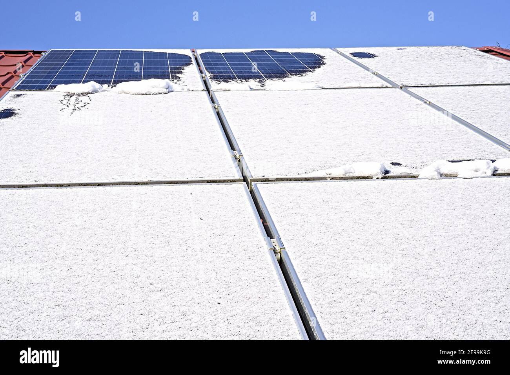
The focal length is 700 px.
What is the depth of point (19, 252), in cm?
235.4
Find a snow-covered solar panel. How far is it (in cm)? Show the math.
Position in the image: (283, 69)
Opposite edges: (203, 65), (387, 85)
Span in pixels = sqrt((387 - 203)**2 + (85 - 65)**2) = 185 px
Real span ~ 104.0 cm
Depth = focal length * real span / span in pixels = 700 * 104.0 / 185 = 393.5 cm
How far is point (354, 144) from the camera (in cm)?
294.9
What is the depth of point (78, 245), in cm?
237.9
